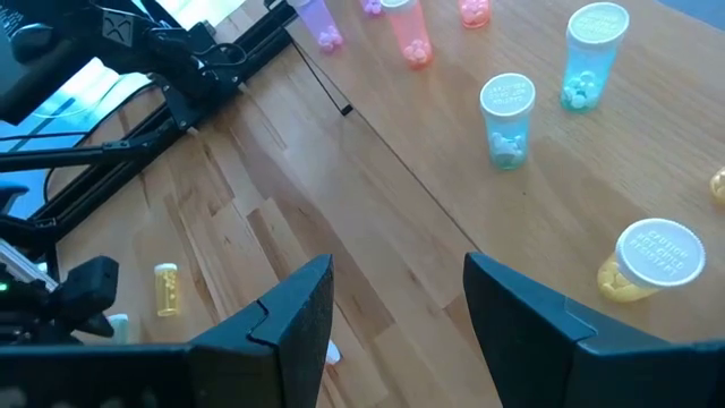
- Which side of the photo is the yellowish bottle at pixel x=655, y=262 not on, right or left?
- Left
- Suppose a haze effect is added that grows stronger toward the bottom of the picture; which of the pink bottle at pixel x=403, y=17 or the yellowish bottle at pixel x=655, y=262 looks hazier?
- The yellowish bottle
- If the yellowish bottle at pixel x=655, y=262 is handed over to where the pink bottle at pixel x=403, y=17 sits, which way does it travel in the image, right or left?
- Left
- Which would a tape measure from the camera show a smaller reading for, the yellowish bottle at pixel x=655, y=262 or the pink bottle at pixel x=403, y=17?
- The yellowish bottle
